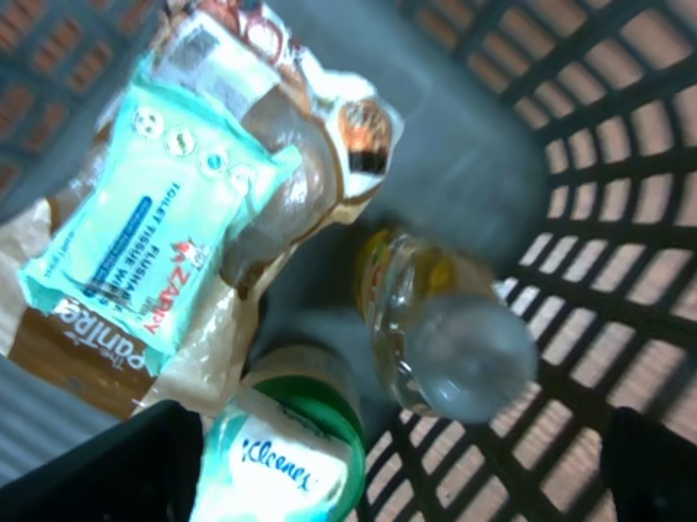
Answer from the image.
What's the range from the camera to the spot at column 254, row 225, in mm? Reply in plain English.
Answer: About 228 millimetres from the camera.
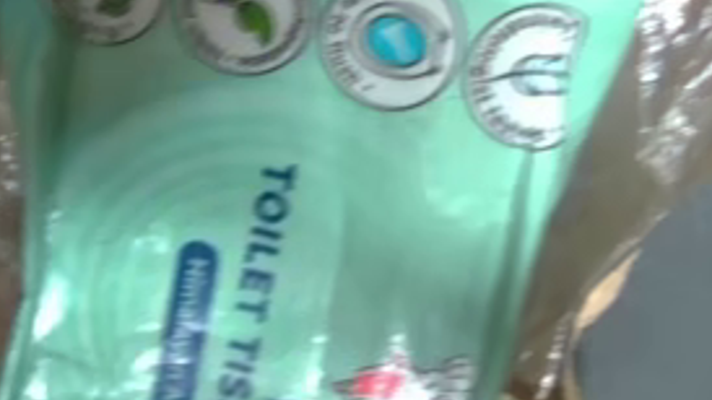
What's the range from the camera to the spot at column 700, row 89, in mm? Reply in plain English.
Answer: About 109 millimetres from the camera.
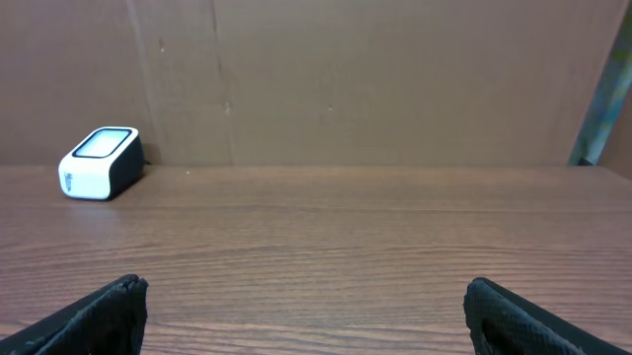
What's the range from the camera to the spot at column 605, row 106, in mm? Reply in plain English.
Answer: About 577 millimetres from the camera.
